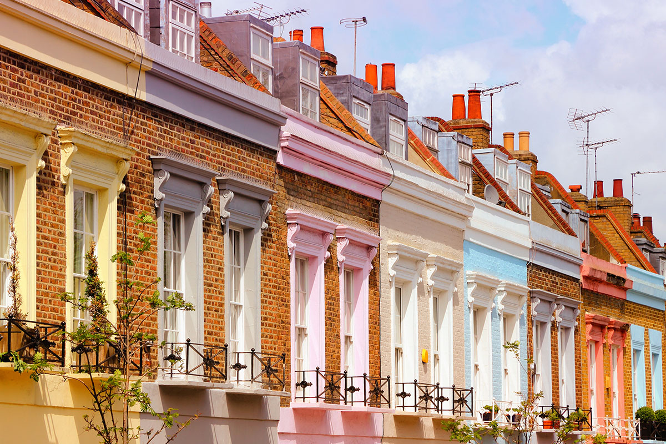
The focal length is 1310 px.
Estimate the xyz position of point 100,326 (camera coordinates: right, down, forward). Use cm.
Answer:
(-268, 120, 1509)

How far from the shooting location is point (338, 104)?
2581 centimetres

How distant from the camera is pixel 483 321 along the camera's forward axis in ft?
96.7

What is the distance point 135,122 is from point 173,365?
3418mm

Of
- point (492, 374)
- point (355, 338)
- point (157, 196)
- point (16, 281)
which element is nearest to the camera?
point (16, 281)

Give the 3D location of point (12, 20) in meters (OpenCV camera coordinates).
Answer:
(-3.79, -2.39, 15.49)

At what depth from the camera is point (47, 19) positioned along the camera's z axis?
629 inches

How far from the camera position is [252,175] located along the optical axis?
68.5 feet

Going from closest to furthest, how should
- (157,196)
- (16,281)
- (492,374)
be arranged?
(16,281) < (157,196) < (492,374)

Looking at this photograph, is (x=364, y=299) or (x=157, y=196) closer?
(x=157, y=196)

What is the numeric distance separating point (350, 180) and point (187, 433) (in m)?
7.15

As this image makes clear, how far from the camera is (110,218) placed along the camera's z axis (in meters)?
17.1

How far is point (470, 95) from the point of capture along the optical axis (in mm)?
35500

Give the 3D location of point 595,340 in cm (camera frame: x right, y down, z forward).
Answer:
(712, 322, 3553)

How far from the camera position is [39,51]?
52.4ft

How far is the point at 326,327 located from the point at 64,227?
25.3 feet

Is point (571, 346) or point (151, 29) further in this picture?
point (571, 346)

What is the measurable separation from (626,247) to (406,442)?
739 inches

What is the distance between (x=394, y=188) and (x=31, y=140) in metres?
11.1

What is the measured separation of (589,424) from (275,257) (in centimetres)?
1431

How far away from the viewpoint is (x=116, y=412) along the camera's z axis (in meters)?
16.9

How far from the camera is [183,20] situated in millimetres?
20156

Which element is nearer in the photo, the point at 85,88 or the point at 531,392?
the point at 85,88
